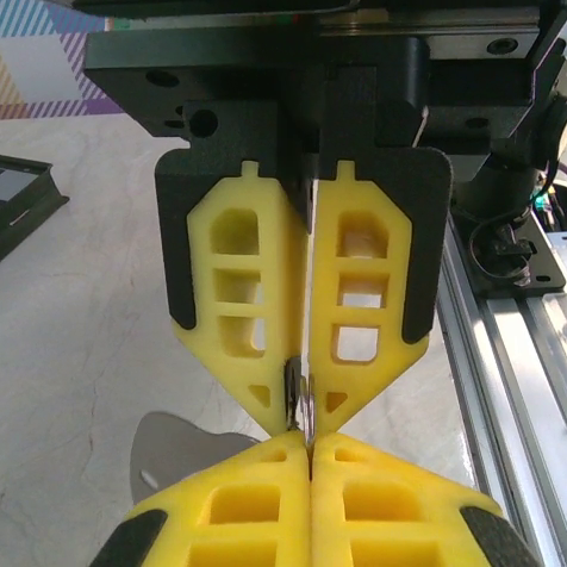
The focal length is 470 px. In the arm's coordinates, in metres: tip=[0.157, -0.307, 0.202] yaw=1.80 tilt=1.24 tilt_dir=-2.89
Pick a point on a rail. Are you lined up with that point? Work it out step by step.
Rail: at (529, 354)
Spot straight below the gripper: below the image
Error right in the image: about 0.140 m
Error up in the image: about 0.152 m
Image right, in the arm's axes = (cos(yaw), sin(yaw)) = (cos(1.80), sin(1.80)) = (-0.227, 0.974)
Image up, in the arm's axes = (-sin(yaw), cos(yaw)) = (-0.974, -0.227)
Move = error right * image right + error up * image up = 0.140 * (-0.227, 0.974) + 0.152 * (-0.974, -0.227) = (-0.180, 0.102) m
Target = tip + move = (0.157, -0.307) + (-0.180, 0.102) = (-0.023, -0.205) m
Length of the move = sqrt((-0.180)^2 + 0.102^2) = 0.207 m
Lined up (within 0.02 m)? 0.207 >= 0.02, so no
